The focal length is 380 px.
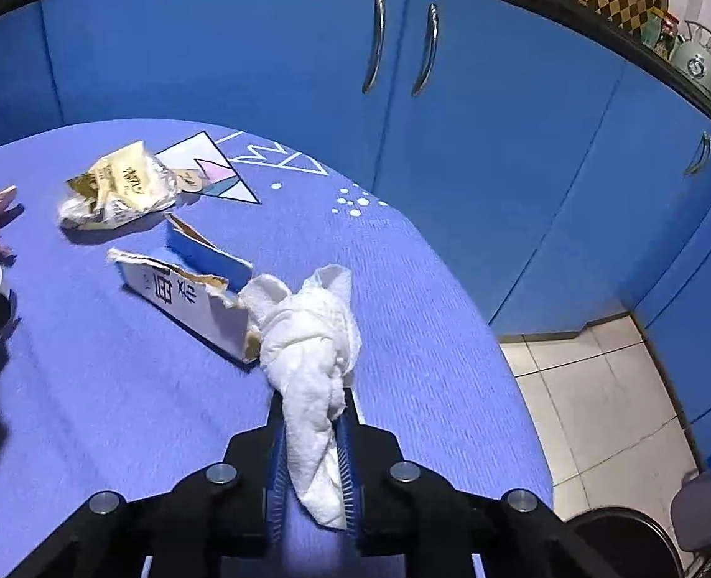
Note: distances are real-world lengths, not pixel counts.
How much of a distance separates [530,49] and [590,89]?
132 millimetres

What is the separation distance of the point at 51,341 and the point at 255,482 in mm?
131

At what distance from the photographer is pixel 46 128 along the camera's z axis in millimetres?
291

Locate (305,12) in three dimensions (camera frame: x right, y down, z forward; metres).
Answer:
(-0.039, -0.264, 0.293)

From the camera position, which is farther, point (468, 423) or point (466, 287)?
point (466, 287)

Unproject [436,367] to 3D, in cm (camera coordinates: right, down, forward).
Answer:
(3.5, 3.4, 16.1)

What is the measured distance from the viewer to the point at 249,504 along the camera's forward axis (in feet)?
0.212

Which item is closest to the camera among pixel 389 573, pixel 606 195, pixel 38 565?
pixel 38 565

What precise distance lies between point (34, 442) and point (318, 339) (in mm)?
122

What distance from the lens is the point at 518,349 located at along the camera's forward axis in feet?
3.053

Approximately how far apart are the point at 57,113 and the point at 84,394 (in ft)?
1.170

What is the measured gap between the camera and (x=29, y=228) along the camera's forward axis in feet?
0.562

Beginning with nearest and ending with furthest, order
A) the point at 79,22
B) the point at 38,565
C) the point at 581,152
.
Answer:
the point at 38,565, the point at 79,22, the point at 581,152

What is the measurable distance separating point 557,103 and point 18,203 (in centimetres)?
60.7

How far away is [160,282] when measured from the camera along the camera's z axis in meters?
0.144

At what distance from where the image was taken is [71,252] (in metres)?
0.165

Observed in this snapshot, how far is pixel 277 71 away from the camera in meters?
0.333

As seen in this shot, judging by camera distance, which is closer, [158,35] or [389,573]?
[389,573]

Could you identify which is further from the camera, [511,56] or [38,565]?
[511,56]

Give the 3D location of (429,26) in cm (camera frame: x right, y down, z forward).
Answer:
(8.6, -27.6, 32.9)

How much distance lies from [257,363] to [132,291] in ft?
0.238

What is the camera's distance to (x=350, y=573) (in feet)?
0.329

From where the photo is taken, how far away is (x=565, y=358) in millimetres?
942
